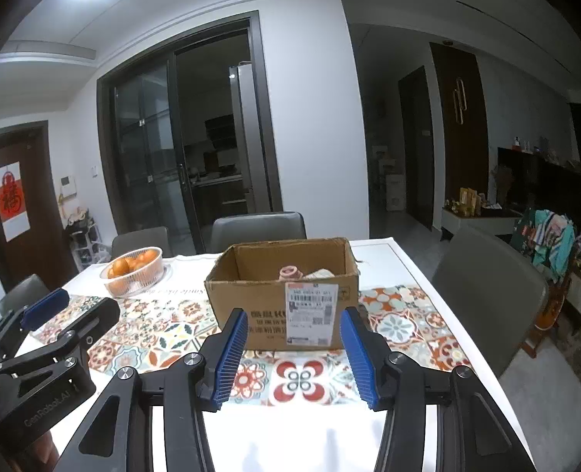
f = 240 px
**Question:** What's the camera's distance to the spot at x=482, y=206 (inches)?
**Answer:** Depth: 74.9 inches.

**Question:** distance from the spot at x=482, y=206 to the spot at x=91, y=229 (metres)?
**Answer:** It comes to 3.967 metres.

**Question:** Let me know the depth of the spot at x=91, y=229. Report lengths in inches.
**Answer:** It's roughly 66.7 inches from the lens.

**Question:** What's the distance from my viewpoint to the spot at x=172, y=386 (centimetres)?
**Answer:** About 6.1 centimetres from the camera.

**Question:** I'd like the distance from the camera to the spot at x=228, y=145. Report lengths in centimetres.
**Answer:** Roughly 355.8 centimetres.

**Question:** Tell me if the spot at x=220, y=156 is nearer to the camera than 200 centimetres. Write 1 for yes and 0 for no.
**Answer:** 0

